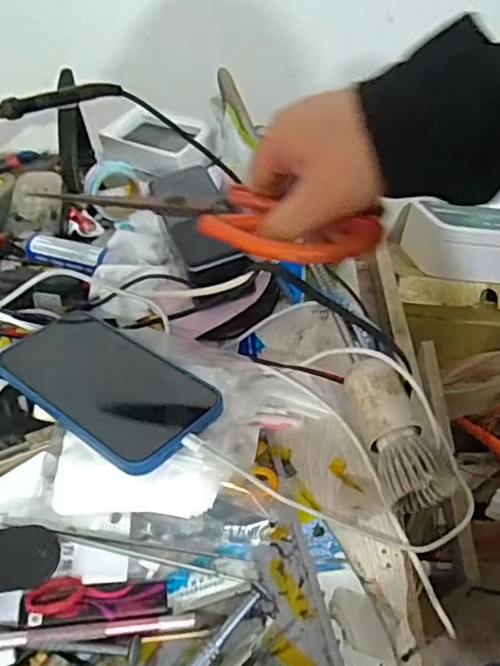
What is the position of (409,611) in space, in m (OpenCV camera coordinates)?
(0.091, 0.160, 0.316)

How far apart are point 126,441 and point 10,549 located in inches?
6.94

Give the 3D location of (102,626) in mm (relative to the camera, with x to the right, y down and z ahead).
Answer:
(-82, 163, 310)

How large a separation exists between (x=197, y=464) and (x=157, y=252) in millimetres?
226

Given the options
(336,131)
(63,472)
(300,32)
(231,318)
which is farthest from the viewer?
(300,32)

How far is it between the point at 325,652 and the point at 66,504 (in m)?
0.179

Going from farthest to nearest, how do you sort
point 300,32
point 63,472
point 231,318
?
point 300,32 > point 231,318 > point 63,472

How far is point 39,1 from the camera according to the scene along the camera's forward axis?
32.35 inches

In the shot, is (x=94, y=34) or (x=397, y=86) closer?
(x=397, y=86)

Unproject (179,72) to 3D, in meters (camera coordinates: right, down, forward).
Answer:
(-0.102, -0.378, 0.893)

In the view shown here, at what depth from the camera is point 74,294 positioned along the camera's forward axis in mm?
490

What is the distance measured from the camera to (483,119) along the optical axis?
33.1 centimetres

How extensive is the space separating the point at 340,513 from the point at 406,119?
0.238 meters

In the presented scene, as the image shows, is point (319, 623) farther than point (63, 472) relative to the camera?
No

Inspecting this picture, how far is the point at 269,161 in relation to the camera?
1.154 ft

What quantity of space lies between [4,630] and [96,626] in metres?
0.053

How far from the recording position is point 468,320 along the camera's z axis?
920 millimetres

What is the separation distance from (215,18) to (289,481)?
686mm

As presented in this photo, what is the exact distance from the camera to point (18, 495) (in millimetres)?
368

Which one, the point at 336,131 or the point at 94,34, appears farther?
the point at 94,34

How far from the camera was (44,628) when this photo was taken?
12.11 inches

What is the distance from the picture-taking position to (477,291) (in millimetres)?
888

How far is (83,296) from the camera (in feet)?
1.614
